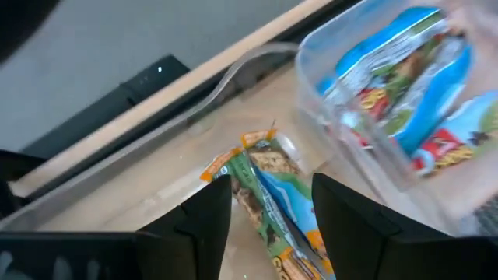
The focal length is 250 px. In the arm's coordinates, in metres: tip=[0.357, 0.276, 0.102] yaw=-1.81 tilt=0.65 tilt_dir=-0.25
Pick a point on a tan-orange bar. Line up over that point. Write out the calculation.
Tan-orange bar: pixel (268, 190)
Where the gripper would land: (264, 199)
Gap right in the picture ~ 0.002 m
Gap up in the picture ~ 0.007 m
Picture right, in the arm's axes = (cos(yaw), sin(yaw)) = (cos(-1.81), sin(-1.81)) = (-0.237, -0.972)
Picture up, in the arm's axes = (-sin(yaw), cos(yaw)) = (0.972, -0.237)
Move = gap right * picture right + gap up * picture up = 0.002 * (-0.237, -0.972) + 0.007 * (0.972, -0.237) = (0.006, -0.004) m
New position = tip + move = (0.357, 0.276) + (0.006, -0.004) = (0.363, 0.272) m
Distance to move = sqrt(0.006**2 + (-0.004)**2) = 0.007 m
Lined up before the move (within 0.02 m)? 0.007 < 0.02, so yes
